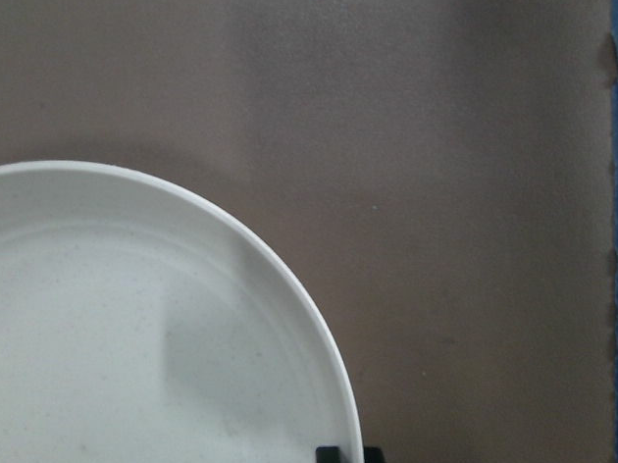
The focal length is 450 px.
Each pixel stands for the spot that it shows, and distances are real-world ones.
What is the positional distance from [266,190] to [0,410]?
0.13 metres

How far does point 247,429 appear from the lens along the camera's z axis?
0.543 ft

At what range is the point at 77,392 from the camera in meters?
0.17

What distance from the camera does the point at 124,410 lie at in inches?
6.62

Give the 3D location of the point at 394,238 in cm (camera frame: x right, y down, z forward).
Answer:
(3.2, 0.3, 16.7)

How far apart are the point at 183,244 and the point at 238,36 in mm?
82

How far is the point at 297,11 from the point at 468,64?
6.7 centimetres

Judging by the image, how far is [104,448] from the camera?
167mm

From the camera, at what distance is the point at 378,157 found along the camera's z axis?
168 mm

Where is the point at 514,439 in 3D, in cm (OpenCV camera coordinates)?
(7.4, 7.5, 16.3)

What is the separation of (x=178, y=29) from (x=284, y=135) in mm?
59

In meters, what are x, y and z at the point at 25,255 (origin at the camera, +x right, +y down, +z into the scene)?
(-0.105, 0.009, 0.167)

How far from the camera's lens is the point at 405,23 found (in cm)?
16.8

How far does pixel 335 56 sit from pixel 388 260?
0.08m

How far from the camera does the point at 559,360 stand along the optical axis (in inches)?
6.40

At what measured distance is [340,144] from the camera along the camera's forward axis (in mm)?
169

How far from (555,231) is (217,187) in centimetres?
12.5

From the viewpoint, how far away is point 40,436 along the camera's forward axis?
168 millimetres
